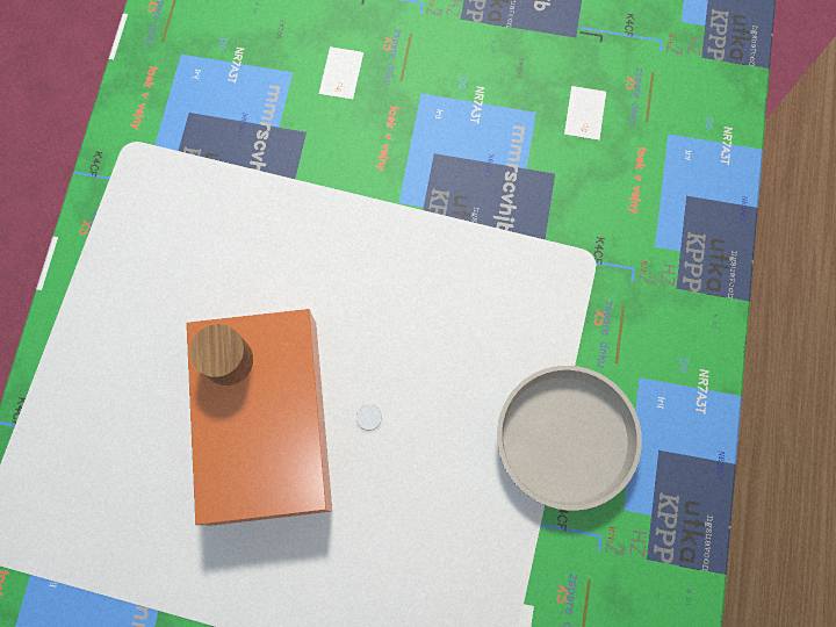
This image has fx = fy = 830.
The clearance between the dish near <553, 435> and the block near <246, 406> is 141 mm.
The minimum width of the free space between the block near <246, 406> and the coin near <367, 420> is 27 mm.
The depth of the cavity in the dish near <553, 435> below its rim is 20 mm.
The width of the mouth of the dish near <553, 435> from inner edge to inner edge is 110 mm.
